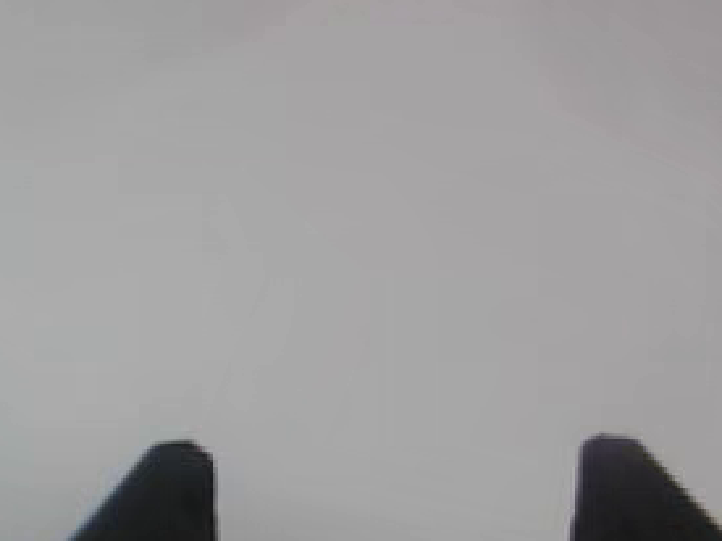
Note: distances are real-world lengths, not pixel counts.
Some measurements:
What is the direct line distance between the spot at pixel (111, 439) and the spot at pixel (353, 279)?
approx. 7.3 centimeters

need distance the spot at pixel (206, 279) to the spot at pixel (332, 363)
approx. 3.9 centimeters

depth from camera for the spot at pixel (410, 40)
approx. 35.3 centimeters

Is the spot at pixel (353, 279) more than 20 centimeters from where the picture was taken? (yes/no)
yes

